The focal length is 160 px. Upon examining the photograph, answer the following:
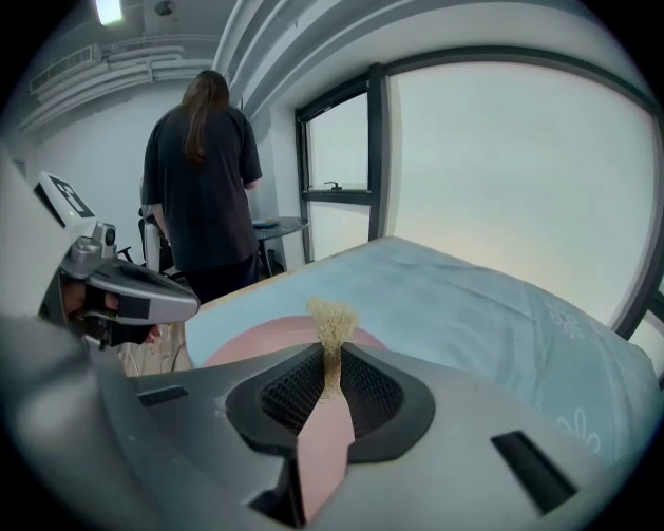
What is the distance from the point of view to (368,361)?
78 millimetres

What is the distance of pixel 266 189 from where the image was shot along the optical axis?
1.472 metres

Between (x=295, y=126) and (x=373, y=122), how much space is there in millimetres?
901

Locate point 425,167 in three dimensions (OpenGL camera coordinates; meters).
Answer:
(0.514, 0.539, -0.713)

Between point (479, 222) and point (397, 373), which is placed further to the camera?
point (479, 222)

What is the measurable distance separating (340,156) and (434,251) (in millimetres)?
1041

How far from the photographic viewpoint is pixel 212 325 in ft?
0.846

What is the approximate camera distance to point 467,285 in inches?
13.53

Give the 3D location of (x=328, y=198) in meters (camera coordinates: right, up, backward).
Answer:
(-0.029, 0.583, -1.329)

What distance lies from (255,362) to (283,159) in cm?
165.3

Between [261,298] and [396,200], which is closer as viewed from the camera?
[261,298]

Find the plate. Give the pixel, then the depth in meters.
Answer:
(254, 339), 0.216 meters

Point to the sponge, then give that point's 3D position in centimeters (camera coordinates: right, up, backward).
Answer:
(334, 320), at (0.2, -4.3, -12.1)

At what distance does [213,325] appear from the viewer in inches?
10.15

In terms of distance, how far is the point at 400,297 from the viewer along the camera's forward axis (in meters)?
0.327

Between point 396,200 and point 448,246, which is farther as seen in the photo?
point 396,200

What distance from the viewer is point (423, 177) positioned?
746 millimetres

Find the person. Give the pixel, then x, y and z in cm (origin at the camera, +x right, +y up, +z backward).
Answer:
(206, 197), at (-41.8, 22.4, -42.6)

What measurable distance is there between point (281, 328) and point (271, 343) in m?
0.027

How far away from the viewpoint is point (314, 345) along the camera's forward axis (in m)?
0.105
